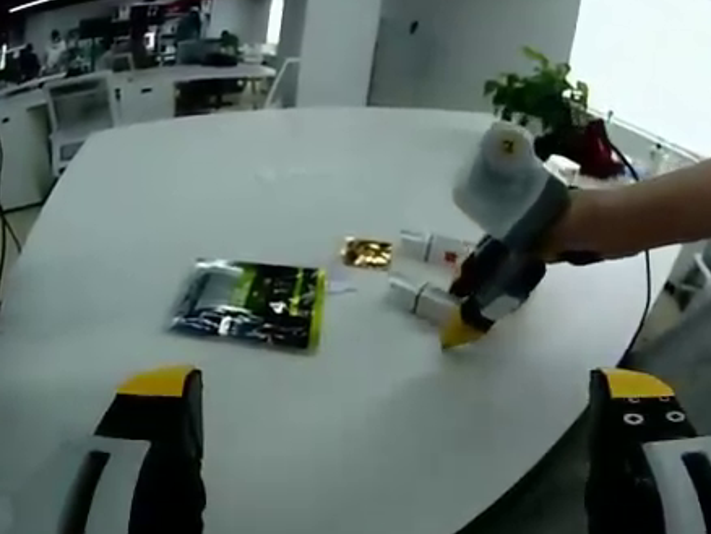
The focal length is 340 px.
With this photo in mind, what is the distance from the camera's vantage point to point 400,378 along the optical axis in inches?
11.48

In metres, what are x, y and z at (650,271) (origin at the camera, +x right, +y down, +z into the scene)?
(0.520, 0.031, 0.448)

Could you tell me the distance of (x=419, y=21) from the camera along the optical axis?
281.3cm

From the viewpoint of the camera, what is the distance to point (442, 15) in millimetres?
2573

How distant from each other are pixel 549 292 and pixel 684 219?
24.7 centimetres

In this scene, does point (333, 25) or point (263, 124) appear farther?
point (333, 25)

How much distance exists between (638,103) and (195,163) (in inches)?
101.33

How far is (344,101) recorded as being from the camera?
2.892 metres

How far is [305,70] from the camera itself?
253.9 centimetres

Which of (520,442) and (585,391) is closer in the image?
(520,442)

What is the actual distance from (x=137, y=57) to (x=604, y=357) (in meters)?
5.113

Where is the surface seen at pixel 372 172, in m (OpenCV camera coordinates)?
(0.033, -0.189, 0.675)

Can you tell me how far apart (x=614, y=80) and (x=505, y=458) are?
2603 millimetres

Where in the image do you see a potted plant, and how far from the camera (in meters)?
[544,90], 0.832 meters

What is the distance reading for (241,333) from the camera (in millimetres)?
312

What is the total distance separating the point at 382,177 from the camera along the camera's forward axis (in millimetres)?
662

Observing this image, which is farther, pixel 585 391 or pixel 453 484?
pixel 585 391

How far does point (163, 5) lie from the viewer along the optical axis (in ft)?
10.345
